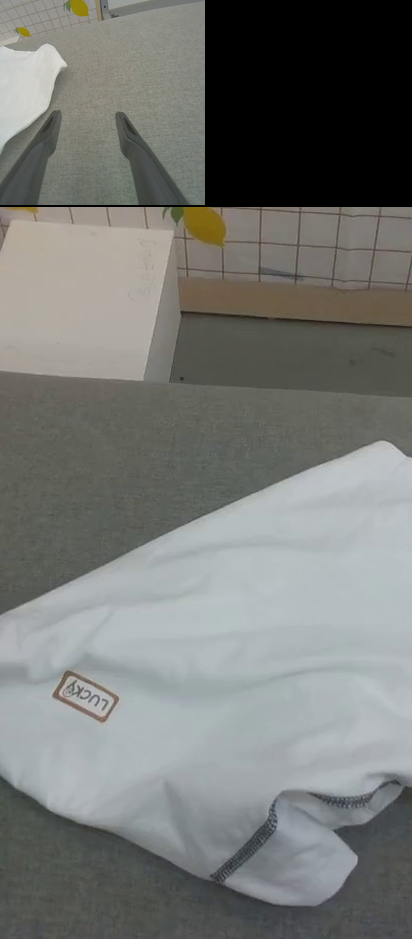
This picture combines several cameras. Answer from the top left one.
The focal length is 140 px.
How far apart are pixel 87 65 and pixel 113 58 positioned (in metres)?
0.039

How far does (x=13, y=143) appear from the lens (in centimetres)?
14.8

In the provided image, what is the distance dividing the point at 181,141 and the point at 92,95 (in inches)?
3.98

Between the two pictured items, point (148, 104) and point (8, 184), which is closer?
point (8, 184)

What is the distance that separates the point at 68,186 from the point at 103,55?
174 mm

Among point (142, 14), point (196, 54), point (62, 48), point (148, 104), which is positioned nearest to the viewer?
point (148, 104)

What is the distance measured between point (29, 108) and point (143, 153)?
0.145 m

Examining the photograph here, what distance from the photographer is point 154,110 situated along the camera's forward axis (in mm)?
157

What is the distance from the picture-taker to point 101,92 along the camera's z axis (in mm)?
175

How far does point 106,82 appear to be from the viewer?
0.602 ft

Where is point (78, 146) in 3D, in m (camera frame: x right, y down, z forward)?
(-0.024, 0.045, 0.140)

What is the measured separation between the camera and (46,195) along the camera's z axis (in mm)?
118

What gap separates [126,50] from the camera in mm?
215

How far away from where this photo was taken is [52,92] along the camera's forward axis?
0.560 feet

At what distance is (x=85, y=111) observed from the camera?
16.1 centimetres

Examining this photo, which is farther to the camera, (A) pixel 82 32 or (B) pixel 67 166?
(A) pixel 82 32

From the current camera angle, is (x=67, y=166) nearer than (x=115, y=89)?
Yes

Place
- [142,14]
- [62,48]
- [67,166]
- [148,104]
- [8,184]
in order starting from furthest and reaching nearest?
[142,14], [62,48], [148,104], [67,166], [8,184]

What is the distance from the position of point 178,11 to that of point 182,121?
0.230 meters

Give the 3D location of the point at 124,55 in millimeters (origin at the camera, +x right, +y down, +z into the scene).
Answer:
(32, -68, 209)

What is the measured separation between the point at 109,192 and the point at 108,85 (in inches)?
4.49

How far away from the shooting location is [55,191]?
120 mm

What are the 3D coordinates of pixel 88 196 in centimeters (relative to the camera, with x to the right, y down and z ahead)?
(-1.2, 7.9, 11.7)
